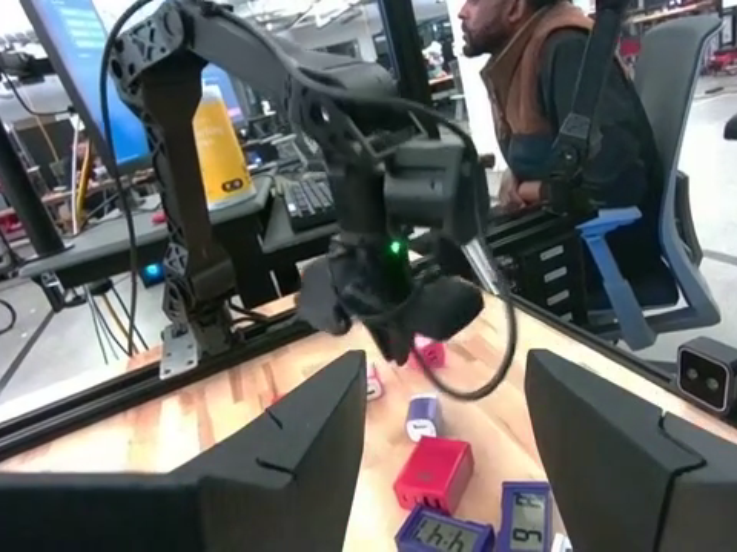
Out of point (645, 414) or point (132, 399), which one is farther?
point (132, 399)

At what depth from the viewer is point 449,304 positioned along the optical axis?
15.83 inches

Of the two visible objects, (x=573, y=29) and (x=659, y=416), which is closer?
(x=659, y=416)

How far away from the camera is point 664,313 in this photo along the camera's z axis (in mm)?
1191

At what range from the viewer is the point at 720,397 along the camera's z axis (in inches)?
14.28

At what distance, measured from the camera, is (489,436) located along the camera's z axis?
0.43 m

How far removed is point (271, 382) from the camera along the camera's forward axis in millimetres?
627

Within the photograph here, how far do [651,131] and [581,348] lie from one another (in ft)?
2.48

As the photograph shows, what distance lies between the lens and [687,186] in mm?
1192

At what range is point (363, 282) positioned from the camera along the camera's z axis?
40.9cm

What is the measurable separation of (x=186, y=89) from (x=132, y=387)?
395 millimetres

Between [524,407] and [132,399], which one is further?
[132,399]

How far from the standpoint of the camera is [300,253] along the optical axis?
981 millimetres

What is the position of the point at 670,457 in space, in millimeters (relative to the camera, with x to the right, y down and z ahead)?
(37, 23, 58)

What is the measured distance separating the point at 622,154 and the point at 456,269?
1.676 ft

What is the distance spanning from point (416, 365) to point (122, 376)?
429 mm

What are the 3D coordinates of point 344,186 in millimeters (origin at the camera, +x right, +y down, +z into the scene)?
(-18, -70, 390)
